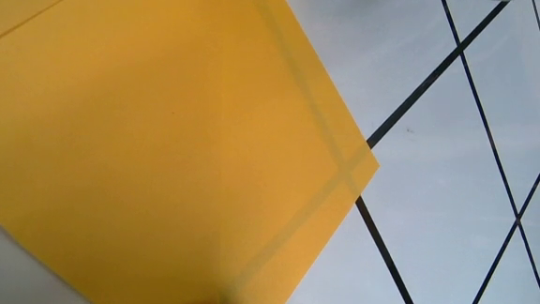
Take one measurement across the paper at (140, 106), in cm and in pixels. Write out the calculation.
Actual size ~ 9.5 cm
Opposite edges: (35, 18), (317, 254)
Apparent size = sqrt((317 - 35)**2 + (254 - 18)**2) = 368 px
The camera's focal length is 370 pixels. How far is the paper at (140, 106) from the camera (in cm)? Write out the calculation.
Distance = focal length * actual size / apparent size = 370 * 9.5 / 368 = 9.6 cm
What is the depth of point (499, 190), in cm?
18.8
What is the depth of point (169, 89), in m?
0.090
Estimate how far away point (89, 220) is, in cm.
7.9
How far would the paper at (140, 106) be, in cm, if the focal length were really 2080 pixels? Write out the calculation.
Distance = focal length * actual size / apparent size = 2080 * 9.5 / 368 = 53.7 cm
